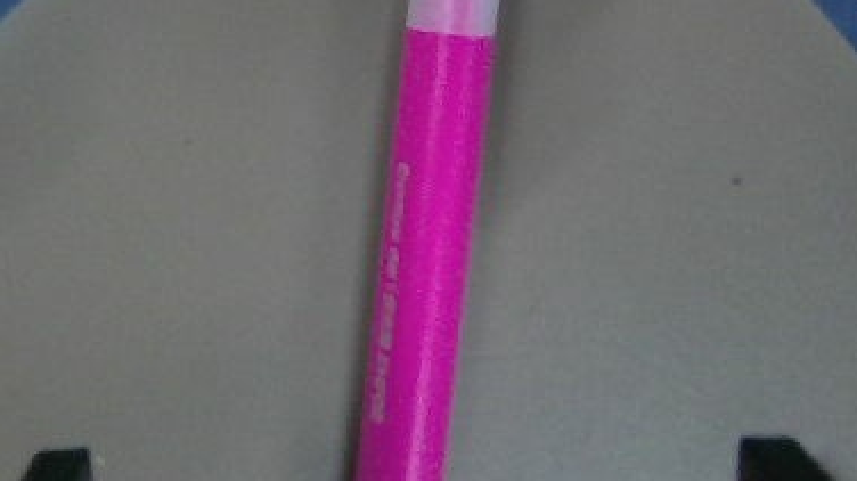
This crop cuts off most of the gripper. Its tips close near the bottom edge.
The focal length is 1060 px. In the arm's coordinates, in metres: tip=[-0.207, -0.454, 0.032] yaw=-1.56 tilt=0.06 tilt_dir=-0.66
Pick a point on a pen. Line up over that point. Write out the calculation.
Pen: pixel (429, 318)
Spot straight below the gripper: (392, 406)
Error right in the picture ≈ 0.007 m
Error up in the picture ≈ 0.016 m
Picture right, in the arm's axes = (cos(yaw), sin(yaw)) = (cos(-1.56), sin(-1.56)) = (0.011, -1.000)
Picture up, in the arm's axes = (-sin(yaw), cos(yaw)) = (1.000, 0.011)
Move = error right * picture right + error up * picture up = 0.007 * (0.011, -1.000) + 0.016 * (1.000, 0.011) = (0.016, -0.007) m
Goal = tip + move = (-0.207, -0.454) + (0.016, -0.007) = (-0.191, -0.461) m
Length of the move = sqrt(0.016^2 + (-0.007)^2) = 0.017 m
Lined up before the move (within 0.02 m)? 0.017 < 0.02, so yes
